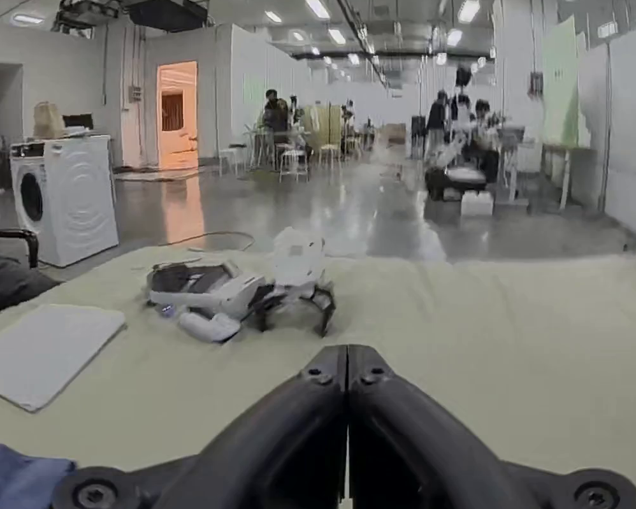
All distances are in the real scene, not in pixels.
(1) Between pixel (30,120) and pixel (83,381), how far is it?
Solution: 6.56 metres
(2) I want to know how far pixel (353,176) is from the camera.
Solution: 5.42 metres
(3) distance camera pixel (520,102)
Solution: 4.70 metres
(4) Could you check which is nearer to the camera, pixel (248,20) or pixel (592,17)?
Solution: Pixel (592,17)
